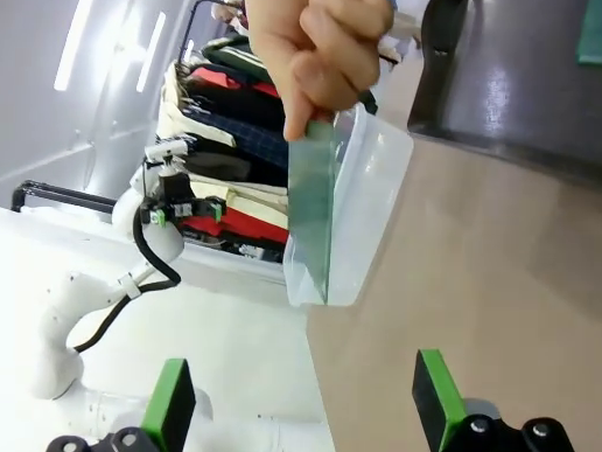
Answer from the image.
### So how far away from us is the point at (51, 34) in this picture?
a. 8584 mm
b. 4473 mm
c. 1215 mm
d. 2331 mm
d

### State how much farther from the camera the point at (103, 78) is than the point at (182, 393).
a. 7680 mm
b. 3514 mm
b

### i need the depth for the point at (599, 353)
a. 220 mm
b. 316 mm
a

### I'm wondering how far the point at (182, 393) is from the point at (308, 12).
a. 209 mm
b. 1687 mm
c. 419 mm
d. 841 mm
a

